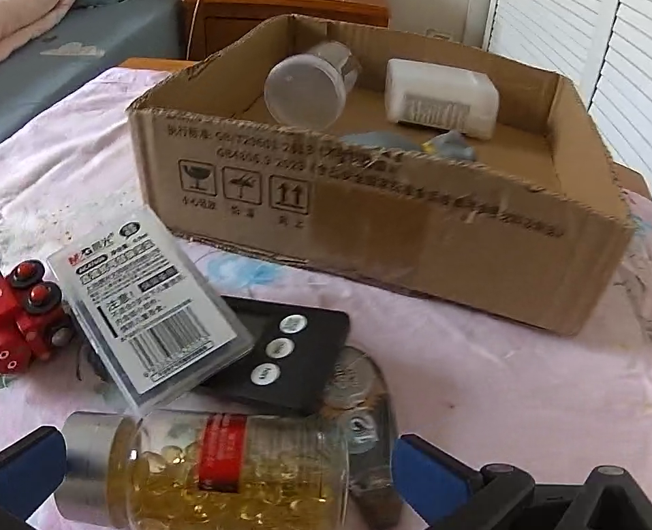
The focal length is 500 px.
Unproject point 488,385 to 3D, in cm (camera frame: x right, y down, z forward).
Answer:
(7.7, 5.4, 22.4)

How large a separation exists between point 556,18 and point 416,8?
60.5 cm

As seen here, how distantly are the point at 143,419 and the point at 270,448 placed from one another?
0.142 ft

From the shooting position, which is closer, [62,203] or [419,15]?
[62,203]

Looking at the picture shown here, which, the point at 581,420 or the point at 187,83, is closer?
the point at 581,420

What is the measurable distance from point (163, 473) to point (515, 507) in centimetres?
10.2

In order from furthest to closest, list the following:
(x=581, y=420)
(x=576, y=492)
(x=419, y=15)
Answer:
(x=419, y=15), (x=581, y=420), (x=576, y=492)

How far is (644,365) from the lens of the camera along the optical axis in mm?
243

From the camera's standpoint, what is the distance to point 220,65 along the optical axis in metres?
0.314

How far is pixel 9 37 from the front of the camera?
0.774 metres

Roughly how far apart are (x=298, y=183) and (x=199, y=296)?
0.235 ft

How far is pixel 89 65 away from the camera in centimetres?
74.0

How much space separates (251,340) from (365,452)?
62 millimetres

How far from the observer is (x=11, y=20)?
76.3 cm

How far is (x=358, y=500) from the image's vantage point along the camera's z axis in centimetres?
17.2

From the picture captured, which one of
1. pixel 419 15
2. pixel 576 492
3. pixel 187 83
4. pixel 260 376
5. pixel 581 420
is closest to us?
pixel 576 492

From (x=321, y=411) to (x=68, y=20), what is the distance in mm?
1104

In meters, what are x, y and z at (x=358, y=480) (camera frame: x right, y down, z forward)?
(0.014, 0.078, 0.174)

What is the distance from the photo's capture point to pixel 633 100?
58.2 cm

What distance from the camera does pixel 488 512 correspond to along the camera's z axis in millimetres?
73

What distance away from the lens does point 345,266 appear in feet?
0.851

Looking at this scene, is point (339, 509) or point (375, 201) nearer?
point (339, 509)

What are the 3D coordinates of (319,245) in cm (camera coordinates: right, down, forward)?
(-0.3, -1.0, 25.6)
